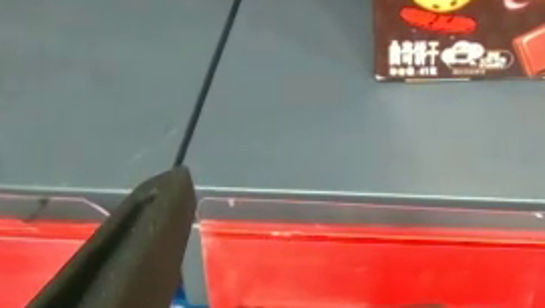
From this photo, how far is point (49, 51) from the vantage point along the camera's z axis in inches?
10.65

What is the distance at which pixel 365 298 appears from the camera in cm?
20.2

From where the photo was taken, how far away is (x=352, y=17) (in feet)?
0.849

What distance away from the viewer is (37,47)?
0.897 feet

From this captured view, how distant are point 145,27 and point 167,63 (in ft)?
0.081

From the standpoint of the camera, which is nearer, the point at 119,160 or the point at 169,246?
the point at 169,246

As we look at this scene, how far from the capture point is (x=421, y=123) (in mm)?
214

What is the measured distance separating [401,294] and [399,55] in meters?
0.079

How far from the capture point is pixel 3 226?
22.6 cm

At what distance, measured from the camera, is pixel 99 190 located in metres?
0.218

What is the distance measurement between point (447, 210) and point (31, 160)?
0.136 meters

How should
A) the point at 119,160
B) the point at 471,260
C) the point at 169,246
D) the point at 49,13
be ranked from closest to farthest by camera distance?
the point at 169,246, the point at 471,260, the point at 119,160, the point at 49,13

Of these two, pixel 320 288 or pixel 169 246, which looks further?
pixel 320 288

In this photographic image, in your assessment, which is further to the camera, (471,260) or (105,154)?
(105,154)

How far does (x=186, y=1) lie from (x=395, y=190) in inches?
5.14

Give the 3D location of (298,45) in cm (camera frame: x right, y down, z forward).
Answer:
(1.1, -4.0, 25.1)

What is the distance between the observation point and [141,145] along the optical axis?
0.752 ft

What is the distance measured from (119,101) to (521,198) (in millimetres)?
142

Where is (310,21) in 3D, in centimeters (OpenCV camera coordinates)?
(1.6, -5.1, 26.0)

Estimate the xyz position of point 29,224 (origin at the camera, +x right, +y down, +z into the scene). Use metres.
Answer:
(-0.075, 0.023, 0.224)

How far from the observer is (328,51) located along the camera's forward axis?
0.808ft

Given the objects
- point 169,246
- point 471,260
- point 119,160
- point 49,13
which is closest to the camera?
point 169,246
